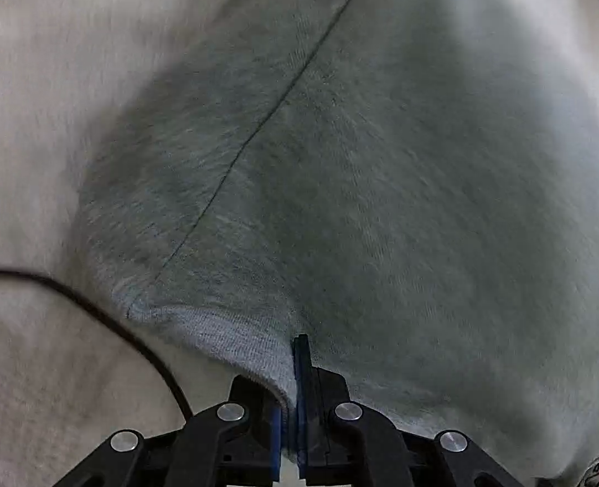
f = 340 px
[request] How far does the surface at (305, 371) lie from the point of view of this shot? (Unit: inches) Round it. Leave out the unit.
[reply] 4
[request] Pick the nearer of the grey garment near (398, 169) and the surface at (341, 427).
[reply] surface at (341, 427)
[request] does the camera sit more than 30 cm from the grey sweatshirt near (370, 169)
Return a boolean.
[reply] False
